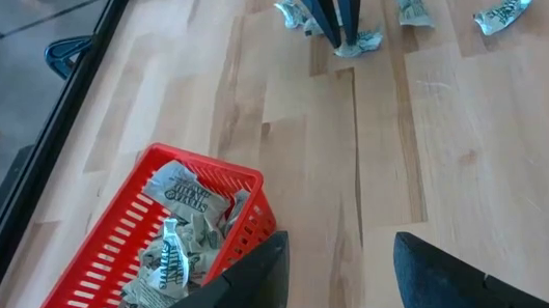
Prompt: Is it more than 200 mm in a straight line from the gripper's fingertips to the crinkled packet at (494, 18)? Reply YES or NO.
Response: YES.

Prompt: For the crinkled packet at (494, 18) to end up at the red basket at (103, 268), does it shift right or left?
Response: Left.

Prompt: Which direction in the image, down or up, should the crinkled packet at (494, 18) be moved toward the red basket at (103, 268)?
Response: Down.

Prompt: Looking at this image, if the gripper moves 60 mm forward, will the fingertips stop short of the red basket at (103, 268)? Reply YES or NO.
Response: YES.

